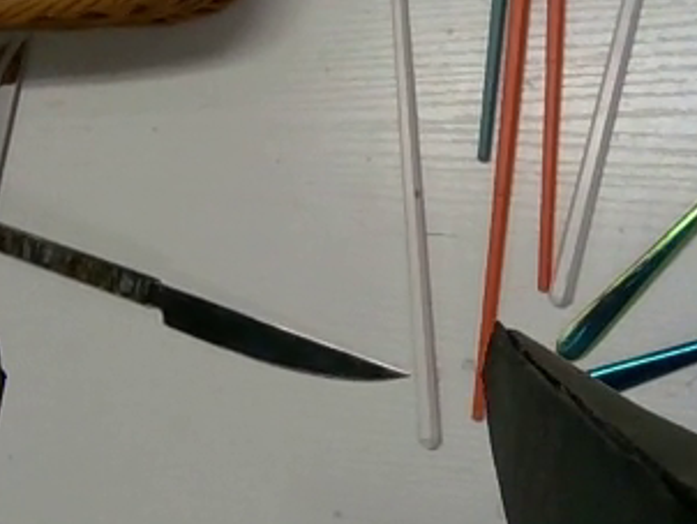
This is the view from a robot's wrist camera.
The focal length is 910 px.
**Determine whether the spot at pixel column 645, row 430 is positioned at a distance of less than 6 inches from the camera.**
Yes

**How far would I have to move to get from the spot at pixel column 176, row 169 to the spot at pixel column 167, row 324 in a straight line in inches?**
2.7 inches

**29 inches — is the spot at pixel column 141, row 231 closer than that to the camera?**
Yes

**What distance separates the spot at pixel column 462, row 462 from the camera in inches?**
13.8 inches

